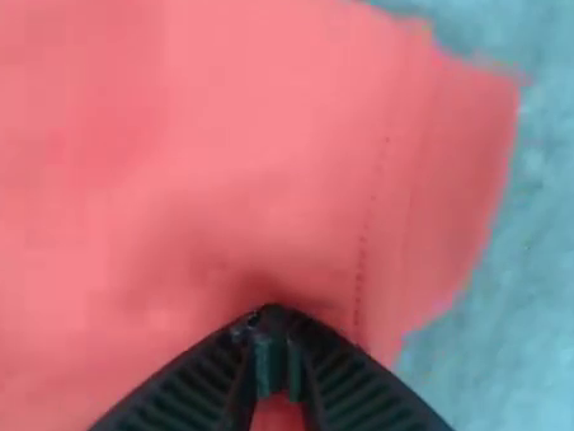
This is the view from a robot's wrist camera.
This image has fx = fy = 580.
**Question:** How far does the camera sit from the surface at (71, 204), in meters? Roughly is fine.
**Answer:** The depth is 0.13 m.

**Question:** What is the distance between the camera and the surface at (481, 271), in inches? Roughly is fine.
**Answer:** The depth is 6 in.

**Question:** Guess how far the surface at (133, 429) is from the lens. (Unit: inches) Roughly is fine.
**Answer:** Somewhere near 4 in.

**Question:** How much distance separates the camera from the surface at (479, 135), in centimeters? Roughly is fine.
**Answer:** Somewhere near 16 cm.

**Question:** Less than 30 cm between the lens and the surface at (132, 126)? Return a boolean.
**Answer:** True

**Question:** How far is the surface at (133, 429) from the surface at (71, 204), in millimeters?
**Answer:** The distance is about 60 mm.

